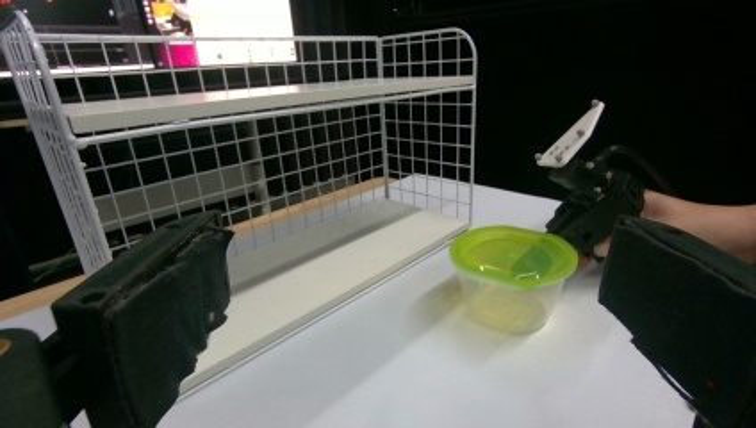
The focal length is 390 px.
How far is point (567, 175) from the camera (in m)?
0.35
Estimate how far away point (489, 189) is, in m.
0.69
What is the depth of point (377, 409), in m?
0.26
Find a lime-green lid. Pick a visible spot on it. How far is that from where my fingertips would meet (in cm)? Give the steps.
Where the fingertips would meet: at (411, 239), depth ~ 11.4 cm
Lime-green lid: at (523, 257), depth ~ 35.8 cm
Forward = object depth - fingertip depth = 35.8 - 11.4 = 24.4 cm
Right of the fingertips ~ 12.5 cm
Down from the fingertips ~ 3.3 cm
Distance = sqrt(forward**2 + right**2 + down**2) = sqrt(24.4**2 + 12.5**2 + 3.3**2) = 27.6 cm
